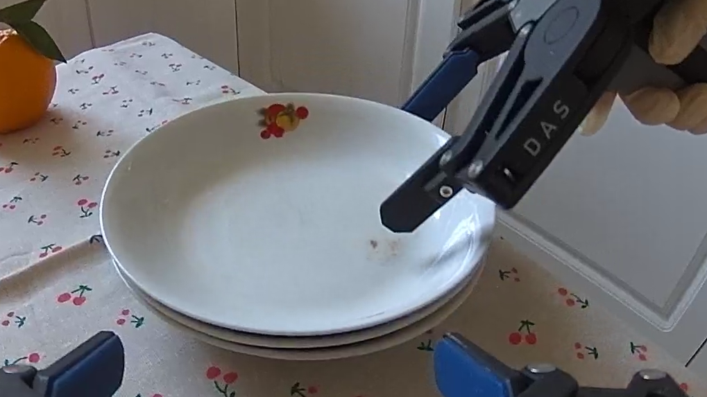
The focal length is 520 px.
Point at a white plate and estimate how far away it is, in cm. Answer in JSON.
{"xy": [249, 224], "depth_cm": 26.7}
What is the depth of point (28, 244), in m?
0.272
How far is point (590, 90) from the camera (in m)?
0.144
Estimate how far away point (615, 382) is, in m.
0.194
